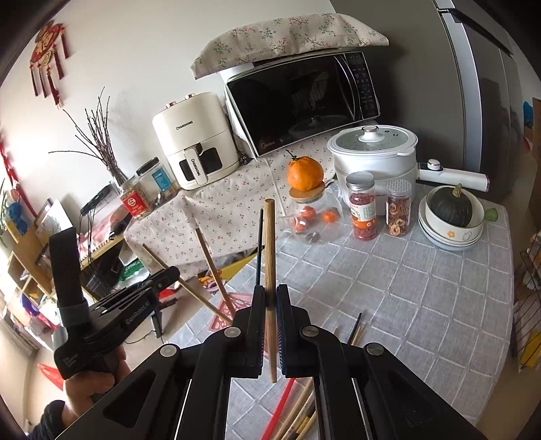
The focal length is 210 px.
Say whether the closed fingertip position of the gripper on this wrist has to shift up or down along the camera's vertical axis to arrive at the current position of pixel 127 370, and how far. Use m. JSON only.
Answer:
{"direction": "down", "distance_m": 0.090}

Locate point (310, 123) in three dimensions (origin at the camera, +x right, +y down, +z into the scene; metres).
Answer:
(0.114, -0.344, 0.548)

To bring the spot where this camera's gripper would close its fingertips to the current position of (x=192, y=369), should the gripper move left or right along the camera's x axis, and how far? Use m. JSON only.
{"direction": "left", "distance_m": 0.031}

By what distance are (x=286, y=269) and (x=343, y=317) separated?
0.577ft

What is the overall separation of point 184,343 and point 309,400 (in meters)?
0.299

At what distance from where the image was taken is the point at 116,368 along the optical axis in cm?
12.5

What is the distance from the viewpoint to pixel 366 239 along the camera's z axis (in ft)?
1.441

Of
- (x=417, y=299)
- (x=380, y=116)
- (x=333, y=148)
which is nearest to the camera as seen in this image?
(x=417, y=299)

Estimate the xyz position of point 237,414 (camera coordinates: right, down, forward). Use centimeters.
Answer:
(-5.8, 29.8, 25.5)

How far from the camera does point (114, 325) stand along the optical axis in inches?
4.35

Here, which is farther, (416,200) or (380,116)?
(380,116)

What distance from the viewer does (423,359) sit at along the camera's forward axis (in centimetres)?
22.0

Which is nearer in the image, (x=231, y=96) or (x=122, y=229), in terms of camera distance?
(x=231, y=96)

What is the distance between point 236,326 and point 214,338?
0.015 m

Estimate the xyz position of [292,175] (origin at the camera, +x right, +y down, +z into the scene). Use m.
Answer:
(0.042, -0.129, 0.416)

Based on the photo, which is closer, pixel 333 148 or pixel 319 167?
pixel 319 167

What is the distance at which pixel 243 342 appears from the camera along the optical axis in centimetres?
7.6

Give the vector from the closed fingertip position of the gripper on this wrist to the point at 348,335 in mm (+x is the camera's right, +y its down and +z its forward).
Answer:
(128, 128, 178)

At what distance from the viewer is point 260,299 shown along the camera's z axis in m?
0.104

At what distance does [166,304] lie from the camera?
80.9 cm

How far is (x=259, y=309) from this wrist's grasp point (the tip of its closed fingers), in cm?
3.6

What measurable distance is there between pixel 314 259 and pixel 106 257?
0.968 metres

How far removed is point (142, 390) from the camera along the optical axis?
46 mm

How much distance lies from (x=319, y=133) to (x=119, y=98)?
85.2cm

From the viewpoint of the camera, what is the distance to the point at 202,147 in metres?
0.563

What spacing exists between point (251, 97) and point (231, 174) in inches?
10.28

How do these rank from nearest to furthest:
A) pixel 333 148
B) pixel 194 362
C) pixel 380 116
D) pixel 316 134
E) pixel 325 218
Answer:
pixel 194 362 → pixel 333 148 → pixel 325 218 → pixel 316 134 → pixel 380 116
